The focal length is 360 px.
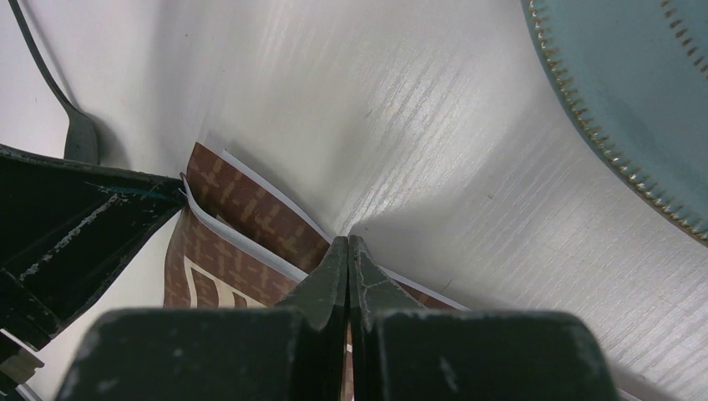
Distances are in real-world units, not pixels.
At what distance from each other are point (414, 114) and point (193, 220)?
0.11m

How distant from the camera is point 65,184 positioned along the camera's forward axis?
13.2 cm

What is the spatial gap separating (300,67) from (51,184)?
0.329ft

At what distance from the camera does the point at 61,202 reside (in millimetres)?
131

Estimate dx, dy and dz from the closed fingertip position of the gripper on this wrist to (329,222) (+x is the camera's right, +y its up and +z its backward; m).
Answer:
(-0.008, 0.008, -0.005)

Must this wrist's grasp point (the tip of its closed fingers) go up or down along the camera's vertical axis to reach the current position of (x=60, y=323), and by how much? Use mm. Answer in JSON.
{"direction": "down", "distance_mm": 25}

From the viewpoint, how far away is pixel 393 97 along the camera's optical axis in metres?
0.13

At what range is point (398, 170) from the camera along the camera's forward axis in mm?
137

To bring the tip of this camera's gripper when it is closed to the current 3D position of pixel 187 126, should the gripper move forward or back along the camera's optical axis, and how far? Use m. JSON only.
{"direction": "forward", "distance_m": 0.025}

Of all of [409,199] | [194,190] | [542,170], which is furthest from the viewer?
[194,190]

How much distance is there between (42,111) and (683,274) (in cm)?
31.9

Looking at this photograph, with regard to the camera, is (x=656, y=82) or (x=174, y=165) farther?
(x=174, y=165)

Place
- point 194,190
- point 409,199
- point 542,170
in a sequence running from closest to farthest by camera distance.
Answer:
point 542,170 < point 409,199 < point 194,190

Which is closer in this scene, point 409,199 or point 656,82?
point 656,82

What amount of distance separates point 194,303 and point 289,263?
0.07 metres

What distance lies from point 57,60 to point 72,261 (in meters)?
0.14

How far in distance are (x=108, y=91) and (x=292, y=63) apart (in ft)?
0.38

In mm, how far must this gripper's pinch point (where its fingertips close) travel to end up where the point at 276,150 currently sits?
51

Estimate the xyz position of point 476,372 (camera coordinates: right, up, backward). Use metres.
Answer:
(0.011, -0.015, -0.031)

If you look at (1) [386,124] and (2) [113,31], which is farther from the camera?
(2) [113,31]

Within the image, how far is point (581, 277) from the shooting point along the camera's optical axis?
12.0cm

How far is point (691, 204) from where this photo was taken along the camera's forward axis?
0.293ft

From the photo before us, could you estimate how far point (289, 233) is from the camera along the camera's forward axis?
153 millimetres

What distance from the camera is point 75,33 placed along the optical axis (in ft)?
0.63

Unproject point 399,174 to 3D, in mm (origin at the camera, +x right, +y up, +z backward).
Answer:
(18, 11, -138)

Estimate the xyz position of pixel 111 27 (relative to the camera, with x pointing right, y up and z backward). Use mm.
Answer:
(-121, 87, -179)

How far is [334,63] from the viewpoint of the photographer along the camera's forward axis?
137mm
